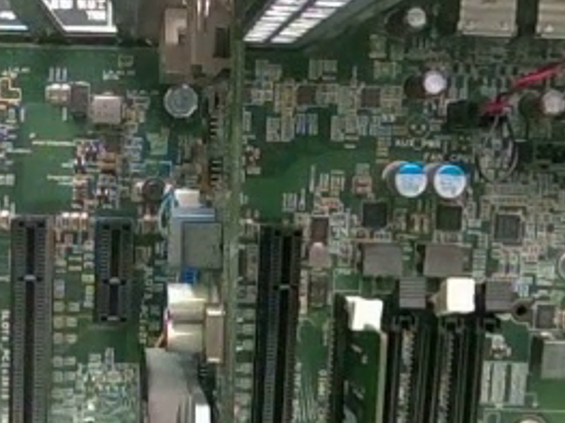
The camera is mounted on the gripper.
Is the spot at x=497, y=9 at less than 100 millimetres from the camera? No.
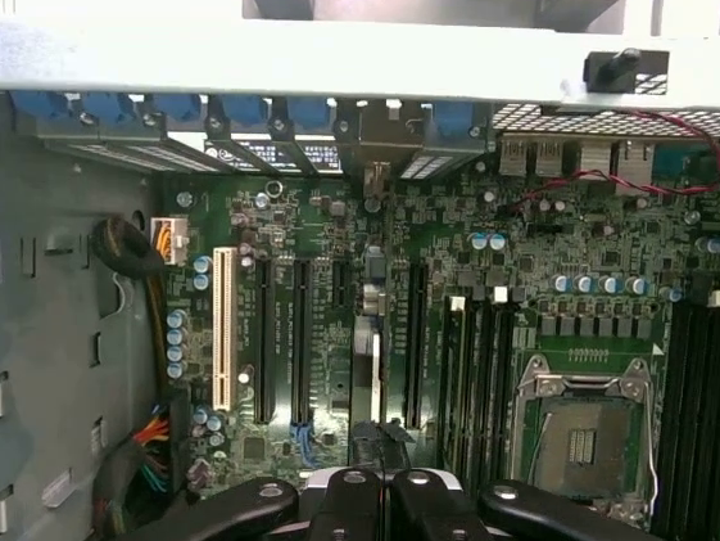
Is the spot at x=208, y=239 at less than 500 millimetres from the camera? Yes.
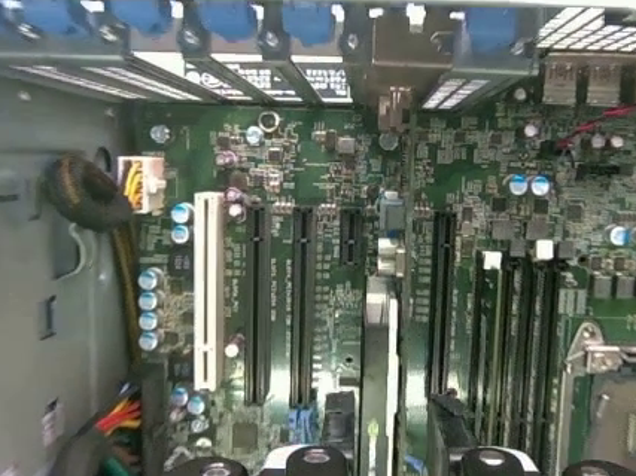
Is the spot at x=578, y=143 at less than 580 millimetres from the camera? Yes.
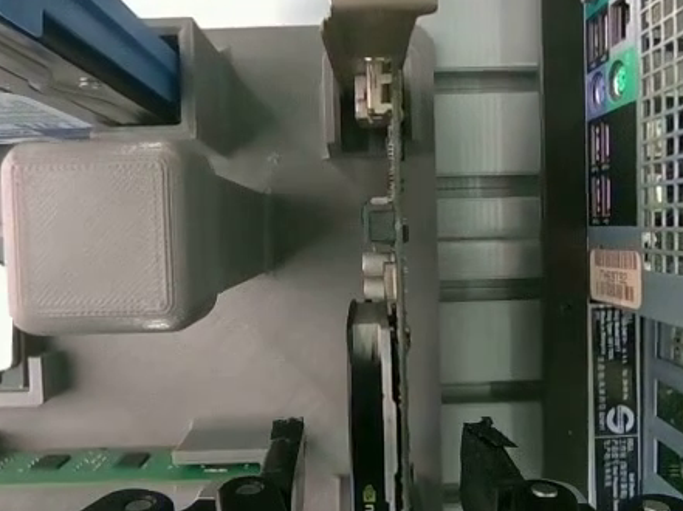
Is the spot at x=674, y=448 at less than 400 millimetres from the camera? Yes.
